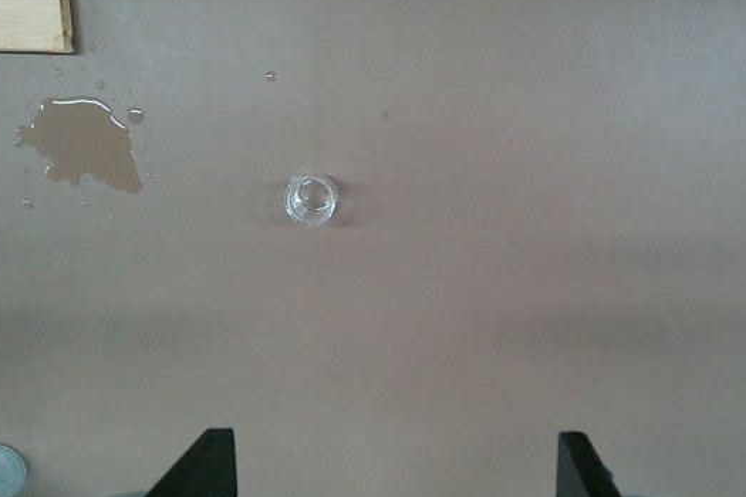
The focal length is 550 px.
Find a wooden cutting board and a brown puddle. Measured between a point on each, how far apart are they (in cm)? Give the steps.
Wooden cutting board: at (24, 6), depth: about 52.6 cm
Brown puddle: at (78, 134), depth: about 57.1 cm
Difference in the image plane: about 11.6 cm
Depth difference = 57.1 - 52.6 = 4.5 cm
Straight-line distance = sqrt(difference in the image plane^2 + depth difference^2) = sqrt(11.6^2 + 4.5^2) = 12.4 cm
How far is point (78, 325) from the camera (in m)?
0.62
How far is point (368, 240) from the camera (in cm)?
60.8
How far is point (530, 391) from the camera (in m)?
0.66
